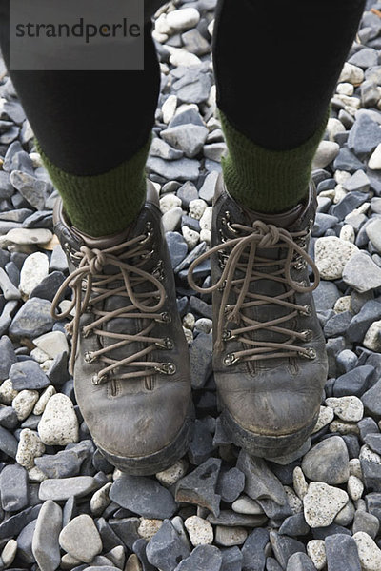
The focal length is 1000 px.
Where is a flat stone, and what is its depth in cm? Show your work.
Location: (143, 497)
Endpoints: (112, 485), (175, 509)
Size in the image = sqrt((175 - 112)**2 + (509 - 485)**2) = 67 px
Physical size ~ 6.2 cm
Distance from the camera = focal length * physical size / size in the image = 1000 * 6.2 / 67 = 92.5 cm
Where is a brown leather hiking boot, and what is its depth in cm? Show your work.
Location: (127, 343)
Endpoints: (147, 471), (150, 183)
Size in the image = sqrt((150 - 147)**2 + (471 - 183)**2) = 288 px
Physical size ~ 27.1 cm
Distance from the camera = focal length * physical size / size in the image = 1000 * 27.1 / 288 = 94.1 cm
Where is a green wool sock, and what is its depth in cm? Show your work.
Location: (102, 194)
Endpoints: (62, 200), (145, 188)
Size in the image = sqrt((145 - 62)**2 + (200 - 188)**2) = 84 px
Physical size ~ 7.2 cm
Distance from the camera = focal length * physical size / size in the image = 1000 * 7.2 / 84 = 85.7 cm
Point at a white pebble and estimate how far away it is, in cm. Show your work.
Location: (58, 422)
Endpoints: (57, 444), (60, 393)
Size in the image = sqrt((60 - 57)**2 + (444 - 393)**2) = 51 px
Physical size ~ 5.0 cm
Distance from the camera = focal length * physical size / size in the image = 1000 * 5.0 / 51 = 98.0 cm
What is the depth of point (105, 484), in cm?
93.4
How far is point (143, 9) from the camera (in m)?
0.78
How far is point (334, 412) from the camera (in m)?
0.98
